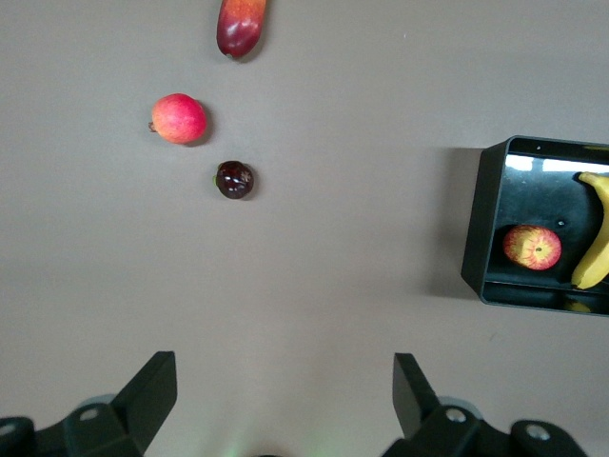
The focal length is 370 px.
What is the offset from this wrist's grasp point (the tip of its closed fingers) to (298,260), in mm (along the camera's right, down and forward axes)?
(-6, -14, 475)

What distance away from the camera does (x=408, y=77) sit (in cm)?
58.7

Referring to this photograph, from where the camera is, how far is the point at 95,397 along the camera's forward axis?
0.695 meters

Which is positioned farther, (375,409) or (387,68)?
(375,409)

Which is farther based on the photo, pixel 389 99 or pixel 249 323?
pixel 249 323

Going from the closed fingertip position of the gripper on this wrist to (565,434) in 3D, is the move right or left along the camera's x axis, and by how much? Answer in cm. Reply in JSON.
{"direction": "right", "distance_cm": 7.9}

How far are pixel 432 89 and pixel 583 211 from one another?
0.324m

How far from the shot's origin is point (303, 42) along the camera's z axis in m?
0.585

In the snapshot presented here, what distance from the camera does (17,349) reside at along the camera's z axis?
0.685 meters

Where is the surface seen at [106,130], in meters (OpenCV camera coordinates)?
(-0.341, -0.172, 0.619)

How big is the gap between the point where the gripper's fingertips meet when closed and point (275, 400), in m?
0.576

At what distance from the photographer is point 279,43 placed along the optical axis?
1.923 ft

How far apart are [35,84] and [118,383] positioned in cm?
54.6

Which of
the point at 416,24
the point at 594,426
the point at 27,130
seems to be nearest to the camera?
the point at 416,24

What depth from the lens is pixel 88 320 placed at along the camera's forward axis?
67.2 cm

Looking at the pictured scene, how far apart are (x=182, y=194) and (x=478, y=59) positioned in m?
0.530

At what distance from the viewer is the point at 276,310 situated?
25.78 inches

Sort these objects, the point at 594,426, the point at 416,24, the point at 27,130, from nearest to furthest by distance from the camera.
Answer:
the point at 416,24 → the point at 27,130 → the point at 594,426

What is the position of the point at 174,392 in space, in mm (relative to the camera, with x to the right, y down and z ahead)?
(-54, 66, 150)

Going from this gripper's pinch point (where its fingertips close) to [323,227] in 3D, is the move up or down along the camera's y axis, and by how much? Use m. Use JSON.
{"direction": "up", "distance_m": 0.072}

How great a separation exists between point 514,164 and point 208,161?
50.5cm

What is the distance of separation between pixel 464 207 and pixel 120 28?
637mm

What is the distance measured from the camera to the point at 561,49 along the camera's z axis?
22.55 inches

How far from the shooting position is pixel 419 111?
0.595 metres

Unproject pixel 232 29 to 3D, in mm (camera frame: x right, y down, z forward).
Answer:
(-110, -297, 536)

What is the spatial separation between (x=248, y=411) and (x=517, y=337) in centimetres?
50.4
